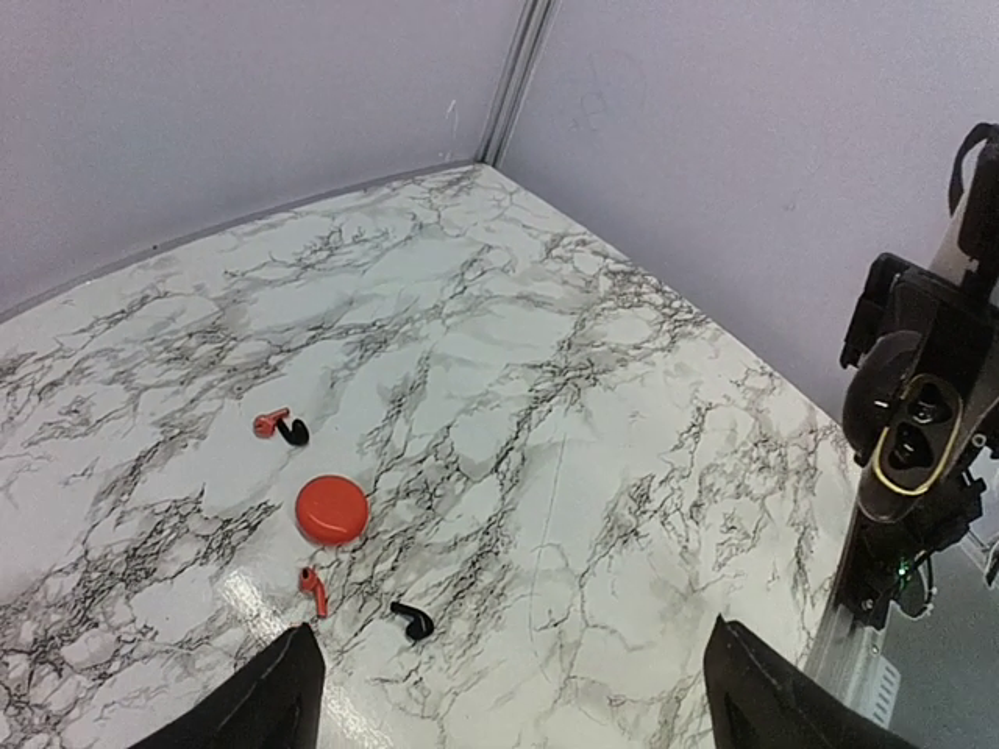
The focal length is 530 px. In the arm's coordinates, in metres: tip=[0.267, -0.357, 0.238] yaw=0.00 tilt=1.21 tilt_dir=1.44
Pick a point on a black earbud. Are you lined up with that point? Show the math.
Black earbud: pixel (422, 624)
Spot straight below the gripper: (393, 740)
Error right in the image ≈ 0.011 m
Error up in the image ≈ 0.074 m
Image right, in the arm's axes = (cos(yaw), sin(yaw)) = (cos(0.00), sin(0.00)) = (1.000, 0.000)
Image up, in the arm's axes = (-sin(yaw), cos(yaw)) = (0.000, 1.000)
Move = error right × image right + error up × image up = 0.011 × (1.000, 0.000) + 0.074 × (0.000, 1.000) = (0.011, 0.074) m
Goal = tip + move = (0.267, -0.357) + (0.011, 0.074) = (0.278, -0.283) m
Length of the move = √(0.011² + 0.074²) = 0.075 m
Lined up (within 0.02 m)? 0.075 ≥ 0.02, so no
